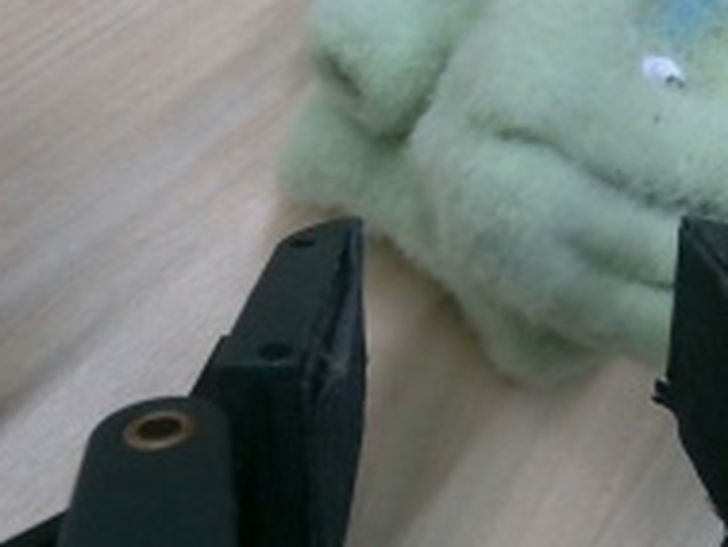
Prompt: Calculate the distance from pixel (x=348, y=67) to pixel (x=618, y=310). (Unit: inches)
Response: Roughly 2.5in

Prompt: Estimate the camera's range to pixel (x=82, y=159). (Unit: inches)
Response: Roughly 5.7in

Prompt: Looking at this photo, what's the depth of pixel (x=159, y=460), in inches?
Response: Roughly 2.7in

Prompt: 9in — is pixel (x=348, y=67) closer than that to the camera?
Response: Yes

